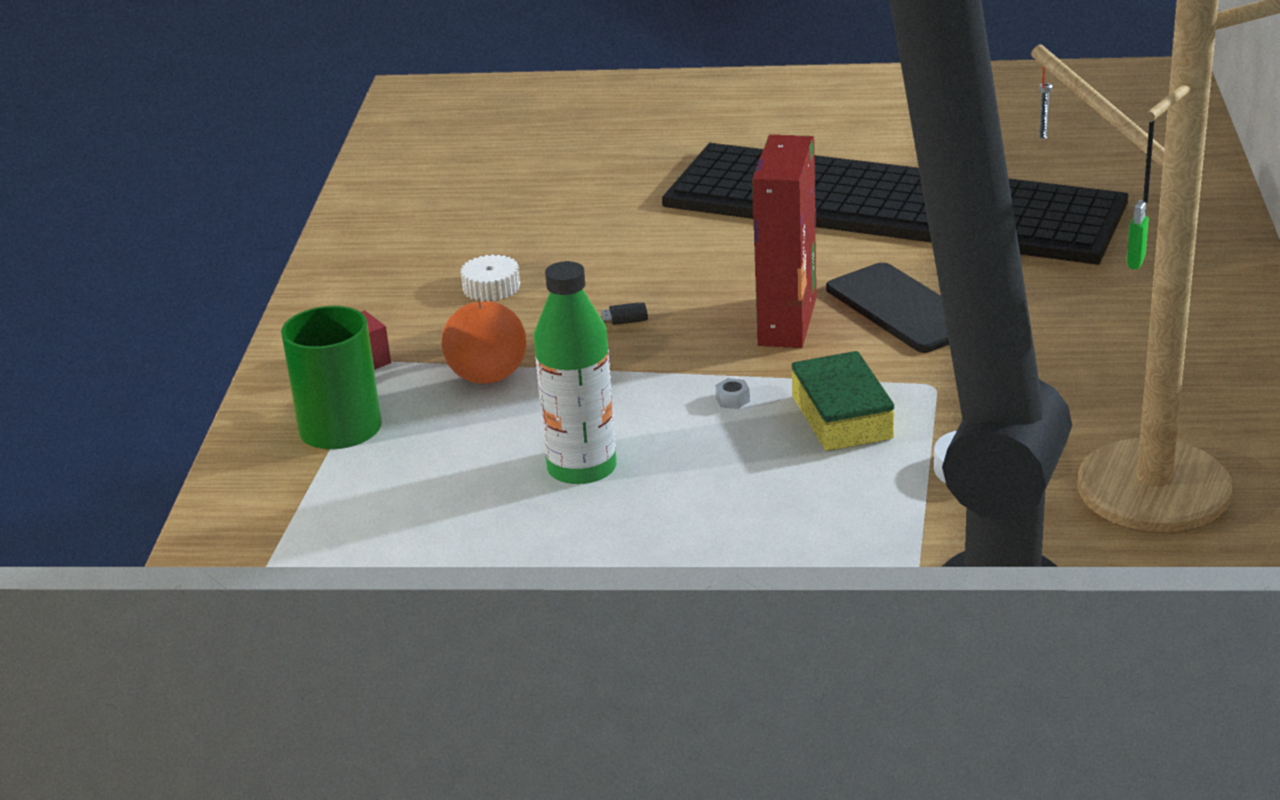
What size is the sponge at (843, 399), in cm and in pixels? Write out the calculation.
Real span ~ 7.3 cm
Edges: (800, 408), (886, 392)
Span in the image = sqrt((886 - 800)**2 + (408 - 392)**2) = 87 px
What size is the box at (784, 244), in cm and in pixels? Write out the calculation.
Real span ~ 18.3 cm
Edges: (782, 135), (786, 346)
Span in the image = sqrt((786 - 782)**2 + (346 - 135)**2) = 211 px
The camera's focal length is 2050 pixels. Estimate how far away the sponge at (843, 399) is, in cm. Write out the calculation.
Distance from the camera = focal length * real span / span in the image = 2050 * 7.3 / 87 = 172.0 cm
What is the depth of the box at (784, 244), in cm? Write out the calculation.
Distance from the camera = focal length * real span / span in the image = 2050 * 18.3 / 211 = 177.8 cm
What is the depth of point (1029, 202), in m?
1.969
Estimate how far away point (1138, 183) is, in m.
2.021
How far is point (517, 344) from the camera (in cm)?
174.2
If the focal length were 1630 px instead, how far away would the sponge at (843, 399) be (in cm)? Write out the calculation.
Distance from the camera = focal length * real span / span in the image = 1630 * 7.3 / 87 = 136.8 cm
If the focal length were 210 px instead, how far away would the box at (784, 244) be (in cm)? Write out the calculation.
Distance from the camera = focal length * real span / span in the image = 210 * 18.3 / 211 = 18.2 cm
